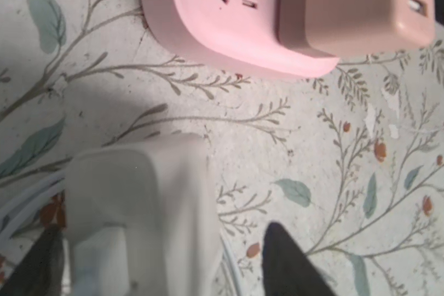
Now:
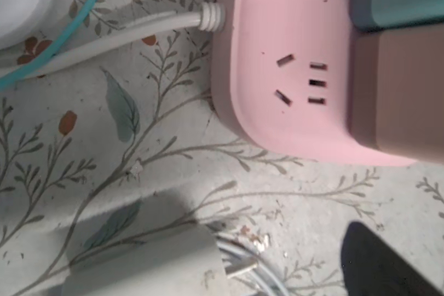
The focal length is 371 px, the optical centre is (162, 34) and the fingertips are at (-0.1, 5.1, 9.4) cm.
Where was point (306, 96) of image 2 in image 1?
out of view
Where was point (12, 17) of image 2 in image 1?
out of view
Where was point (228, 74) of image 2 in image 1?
out of view
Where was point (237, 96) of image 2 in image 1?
out of view
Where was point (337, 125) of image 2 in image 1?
[266, 31]
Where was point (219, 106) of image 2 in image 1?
[153, 22]
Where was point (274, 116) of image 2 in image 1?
[212, 11]
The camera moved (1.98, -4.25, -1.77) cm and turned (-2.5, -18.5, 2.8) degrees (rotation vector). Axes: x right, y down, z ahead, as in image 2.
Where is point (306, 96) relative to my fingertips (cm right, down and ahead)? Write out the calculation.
In image 1: out of view, so can't triangulate
Depth ~ 14.4 cm
Right of the camera ~ 5.6 cm
Down from the camera ~ 2.2 cm
From the fingertips = (right, down, depth) - fingertips = (5.6, 2.2, 14.4) - (-0.1, 5.1, 9.4) = (5.7, -2.9, 5.0) cm
Would the fingertips close on that exact spot? no
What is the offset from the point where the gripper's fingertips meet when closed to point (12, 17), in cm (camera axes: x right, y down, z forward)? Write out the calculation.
In image 1: out of view, so can't triangulate
Depth ~ 13.0 cm
Right of the camera = (x - centre x) * depth / focal length = (12 - 162) * 13.0 / 371 = -5.3 cm
Down from the camera = (y - centre y) * depth / focal length = (17 - 34) * 13.0 / 371 = -0.6 cm
From the fingertips = (right, down, depth) - fingertips = (-5.3, -0.6, 13.0) - (-0.1, 5.1, 9.4) = (-5.2, -5.7, 3.6) cm
Would the fingertips close on that exact spot? no
